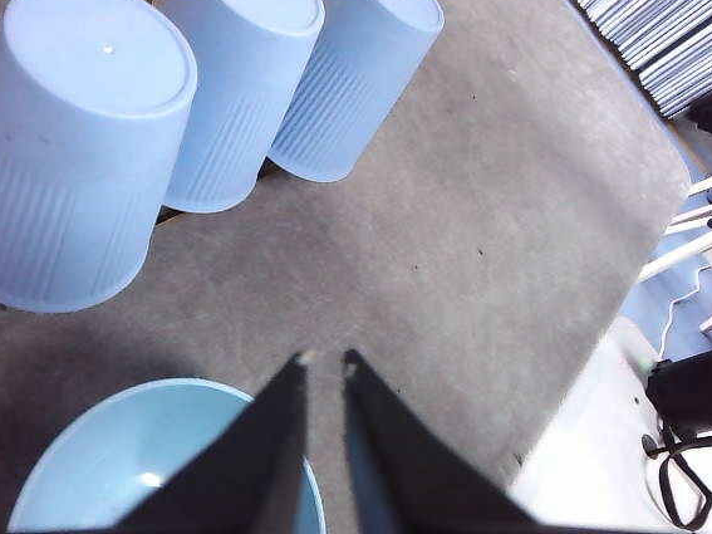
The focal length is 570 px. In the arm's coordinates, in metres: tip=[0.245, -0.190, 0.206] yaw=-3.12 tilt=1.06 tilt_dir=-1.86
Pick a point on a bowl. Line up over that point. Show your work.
Bowl: at (155, 473)
Where the gripper would land: (131, 515)
Offset right in the image ≈ 0.004 m
Offset up in the image ≈ 0.016 m
Image right, in the arm's axes = (cos(yaw), sin(yaw)) = (cos(-3.12), sin(-3.12)) = (-1.000, -0.022)
Image up, in the arm's axes = (-sin(yaw), cos(yaw)) = (0.022, -1.000)
Move = offset right × image right + offset up × image up = 0.004 × (-1.000, -0.022) + 0.016 × (0.022, -1.000) = (-0.004, -0.016) m
Goal = tip + move = (0.245, -0.190) + (-0.004, -0.016) = (0.241, -0.206) m
Distance to move = √((-0.004)² + (-0.016)²) = 0.016 m
Lined up already (within 0.02 m)? 0.016 < 0.02, so yes
